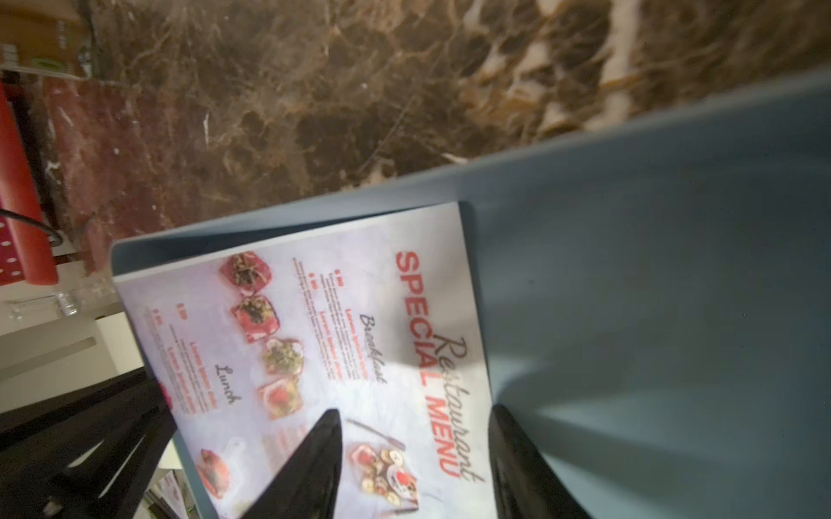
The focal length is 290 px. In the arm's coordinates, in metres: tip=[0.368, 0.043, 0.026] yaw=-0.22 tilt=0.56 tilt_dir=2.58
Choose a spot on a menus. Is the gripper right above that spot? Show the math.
Menus: at (281, 328)
Spot straight below the gripper: (422, 414)
Gap right in the image ~ -0.060 m
Gap up in the image ~ 0.016 m
Image right, in the arm's axes = (cos(yaw), sin(yaw)) = (cos(-0.22), sin(-0.22)) = (0.976, -0.218)
Image up, in the arm's axes = (-sin(yaw), cos(yaw)) = (0.218, 0.976)
Move = gap right * image right + gap up * image up = -0.060 * (0.976, -0.218) + 0.016 * (0.218, 0.976) = (-0.055, 0.029) m
New position = tip + move = (0.368, 0.043) + (-0.055, 0.029) = (0.313, 0.072) m
Distance to move = sqrt((-0.055)**2 + 0.029**2) = 0.062 m
Lined up (within 0.02 m)? 0.062 >= 0.02, so no
